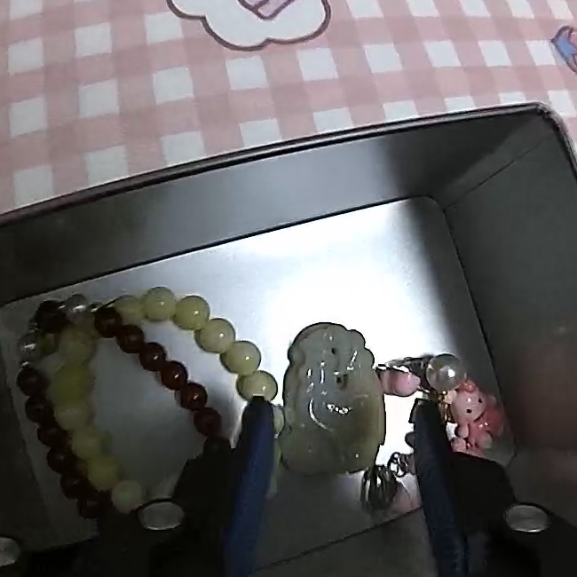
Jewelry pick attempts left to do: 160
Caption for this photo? Robot gripper reaching into a box of jewelry
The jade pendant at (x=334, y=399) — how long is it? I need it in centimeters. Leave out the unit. 4.3
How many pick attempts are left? There are 160 pick attempts left.
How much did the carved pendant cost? The photo doesn't show its price, so I can't tell.
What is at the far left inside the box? It is beaded jewelry with dark red and pale yellow-green beads.
